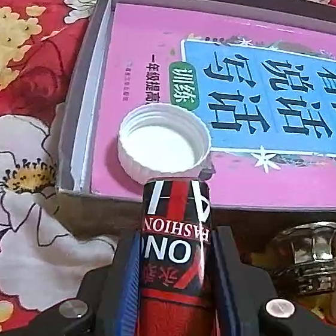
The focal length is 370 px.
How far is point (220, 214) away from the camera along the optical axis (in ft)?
0.548

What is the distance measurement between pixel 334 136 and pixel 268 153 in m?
0.059

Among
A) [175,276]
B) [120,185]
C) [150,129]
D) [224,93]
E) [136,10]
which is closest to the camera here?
[175,276]

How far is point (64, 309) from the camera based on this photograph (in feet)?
0.266

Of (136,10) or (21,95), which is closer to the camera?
(21,95)

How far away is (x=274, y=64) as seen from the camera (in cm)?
28.3

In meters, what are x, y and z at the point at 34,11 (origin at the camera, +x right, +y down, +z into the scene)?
(-0.118, -0.135, 0.285)

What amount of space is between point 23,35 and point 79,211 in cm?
18.4

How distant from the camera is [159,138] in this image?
216 mm

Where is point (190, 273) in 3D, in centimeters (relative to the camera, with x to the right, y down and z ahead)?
(0.6, 3.2, 10.7)

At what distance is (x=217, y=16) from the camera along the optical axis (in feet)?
1.035

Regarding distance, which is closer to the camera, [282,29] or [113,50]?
[113,50]

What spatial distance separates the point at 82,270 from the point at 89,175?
0.054 meters

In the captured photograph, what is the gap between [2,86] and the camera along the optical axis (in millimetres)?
243

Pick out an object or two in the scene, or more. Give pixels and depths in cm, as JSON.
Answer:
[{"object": "red cylindrical can", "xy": [176, 282], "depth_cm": 10.6}, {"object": "white cap", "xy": [162, 141], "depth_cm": 21.5}, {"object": "pink book", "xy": [302, 96], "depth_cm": 26.3}]

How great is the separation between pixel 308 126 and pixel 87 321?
213 mm

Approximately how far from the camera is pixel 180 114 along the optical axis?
21.5 centimetres

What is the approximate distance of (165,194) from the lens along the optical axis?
124 mm
